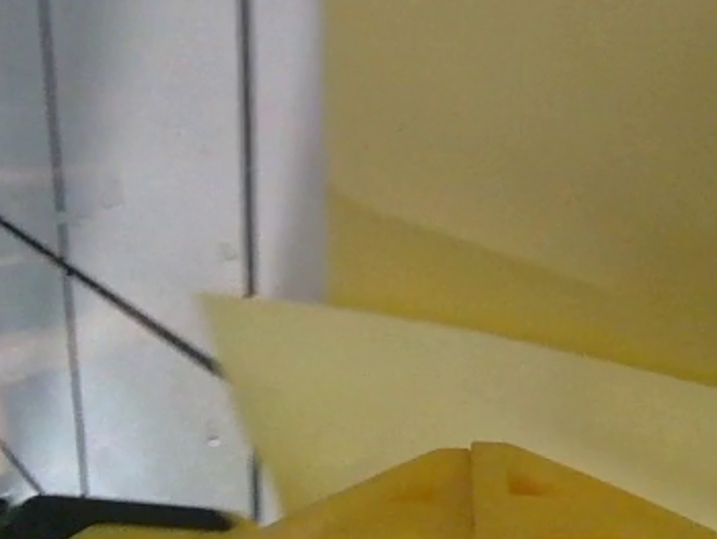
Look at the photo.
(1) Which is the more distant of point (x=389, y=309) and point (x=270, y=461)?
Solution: Of point (x=389, y=309) and point (x=270, y=461), the more remote from the camera is point (x=270, y=461).
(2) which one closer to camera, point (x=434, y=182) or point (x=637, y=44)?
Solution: Of point (x=434, y=182) and point (x=637, y=44), nearest the camera position is point (x=637, y=44).
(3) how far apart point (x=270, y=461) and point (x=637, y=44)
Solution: The vector from point (x=270, y=461) to point (x=637, y=44) has a length of 123 millimeters.
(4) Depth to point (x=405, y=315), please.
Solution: The camera sees point (x=405, y=315) at a depth of 136 millimeters.
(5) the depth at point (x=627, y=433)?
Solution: The estimated depth of point (x=627, y=433) from the camera is 105 millimeters.
